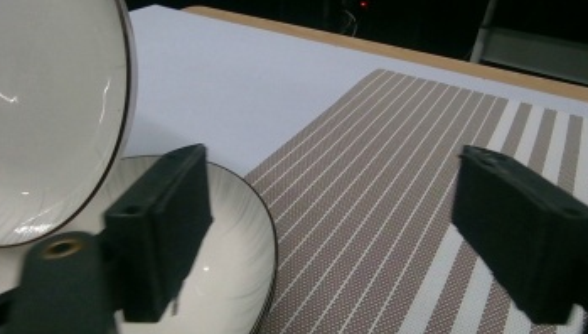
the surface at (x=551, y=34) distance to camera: 1367 millimetres
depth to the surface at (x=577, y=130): 329 millimetres
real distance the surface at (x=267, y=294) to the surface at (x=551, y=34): 1667 millimetres
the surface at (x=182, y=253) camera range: 84 millimetres
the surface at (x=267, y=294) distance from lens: 163 millimetres
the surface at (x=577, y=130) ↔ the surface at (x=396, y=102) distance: 166 millimetres
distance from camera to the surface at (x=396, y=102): 380 millimetres
